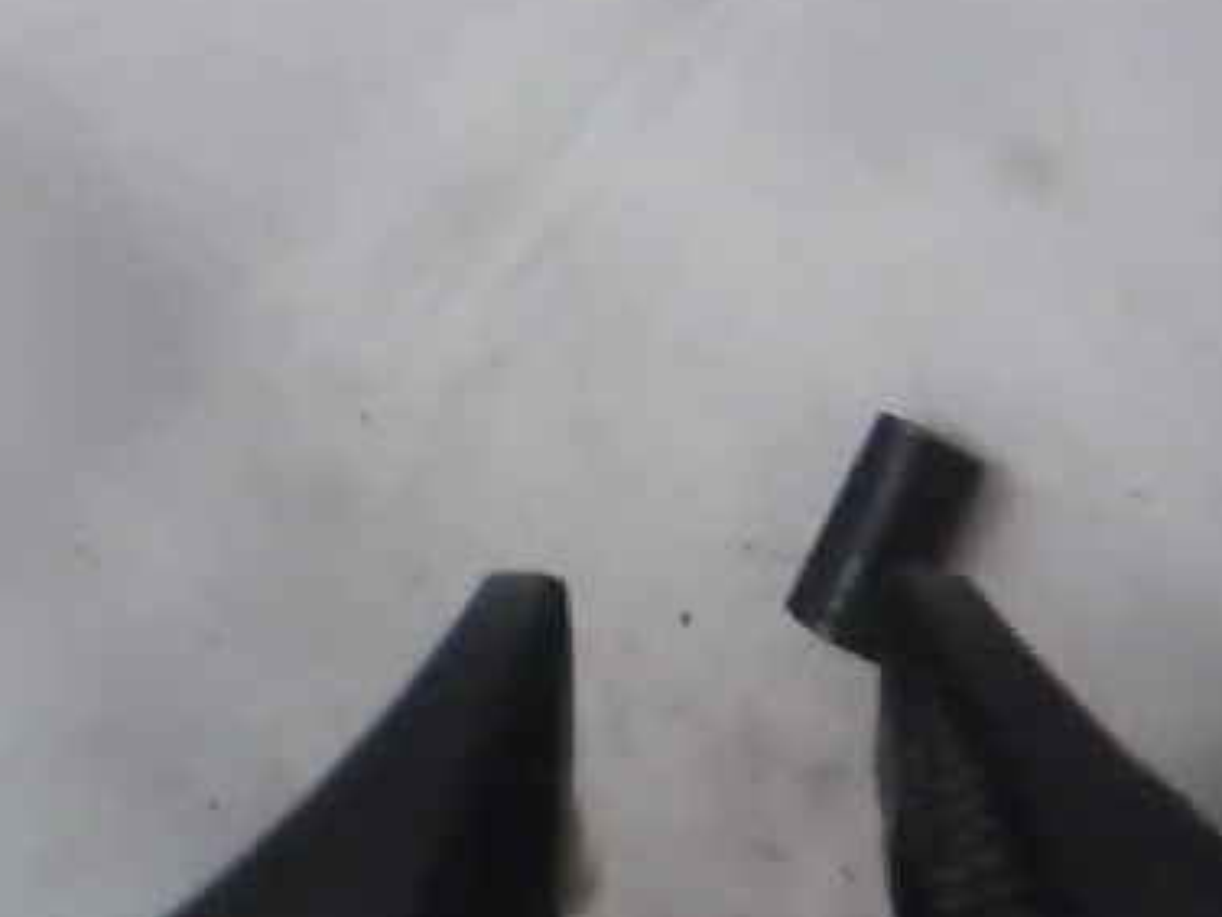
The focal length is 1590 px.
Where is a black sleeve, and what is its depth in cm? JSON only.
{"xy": [885, 525], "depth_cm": 23.0}
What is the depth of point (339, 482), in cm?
27.7
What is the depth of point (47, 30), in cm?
31.6
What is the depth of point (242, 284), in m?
0.29
